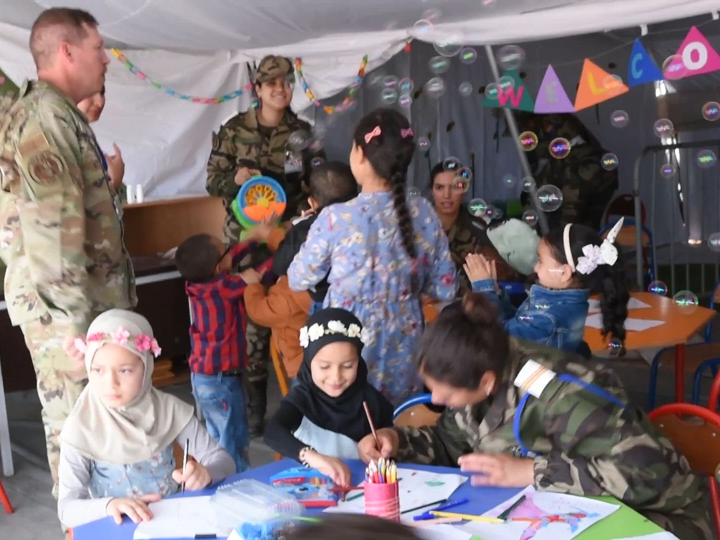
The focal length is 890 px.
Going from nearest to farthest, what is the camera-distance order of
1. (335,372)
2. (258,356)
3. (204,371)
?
(335,372), (204,371), (258,356)

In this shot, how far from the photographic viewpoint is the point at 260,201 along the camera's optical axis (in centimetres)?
515

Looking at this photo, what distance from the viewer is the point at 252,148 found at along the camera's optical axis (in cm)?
528

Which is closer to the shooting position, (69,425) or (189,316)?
(69,425)

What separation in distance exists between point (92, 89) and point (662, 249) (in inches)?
331

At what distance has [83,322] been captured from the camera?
2.88 meters

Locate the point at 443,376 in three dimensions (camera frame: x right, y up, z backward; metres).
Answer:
(0.20, -0.25, -2.14)

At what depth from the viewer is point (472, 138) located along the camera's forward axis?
909 cm

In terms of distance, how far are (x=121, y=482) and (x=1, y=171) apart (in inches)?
47.4

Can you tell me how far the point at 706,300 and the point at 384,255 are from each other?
17.5ft

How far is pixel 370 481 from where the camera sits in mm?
1790

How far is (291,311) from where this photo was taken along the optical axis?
13.1ft

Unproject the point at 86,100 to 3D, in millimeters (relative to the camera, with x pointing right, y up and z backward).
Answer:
(-1269, 787, -4091)

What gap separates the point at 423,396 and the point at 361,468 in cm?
55

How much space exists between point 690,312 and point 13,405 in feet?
13.9

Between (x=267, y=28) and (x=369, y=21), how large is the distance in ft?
2.16

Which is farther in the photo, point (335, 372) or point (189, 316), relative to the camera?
point (189, 316)

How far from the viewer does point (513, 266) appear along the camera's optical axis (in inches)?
166

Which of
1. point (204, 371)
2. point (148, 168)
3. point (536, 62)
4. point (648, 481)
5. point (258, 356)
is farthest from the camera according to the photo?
point (536, 62)

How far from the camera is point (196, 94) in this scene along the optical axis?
6.37m

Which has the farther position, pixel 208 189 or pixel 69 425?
pixel 208 189

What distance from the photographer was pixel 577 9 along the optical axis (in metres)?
4.68

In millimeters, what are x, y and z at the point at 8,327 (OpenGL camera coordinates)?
(-1822, -297, -4558)
